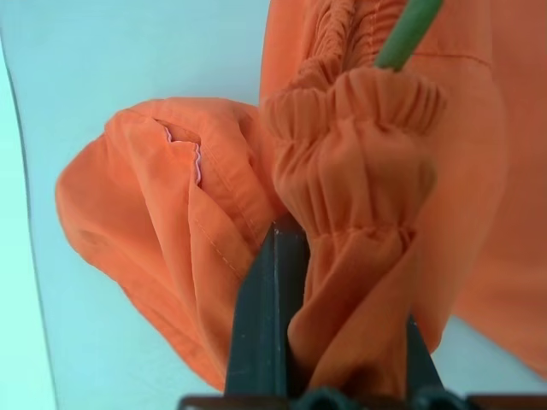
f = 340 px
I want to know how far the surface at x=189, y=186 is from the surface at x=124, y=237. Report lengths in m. 0.053 m
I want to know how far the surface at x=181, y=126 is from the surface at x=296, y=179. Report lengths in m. 0.079 m
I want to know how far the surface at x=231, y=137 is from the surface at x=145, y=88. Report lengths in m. 0.177 m
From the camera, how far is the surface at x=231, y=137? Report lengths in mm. 106 mm
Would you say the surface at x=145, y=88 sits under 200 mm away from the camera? no
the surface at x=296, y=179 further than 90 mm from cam no
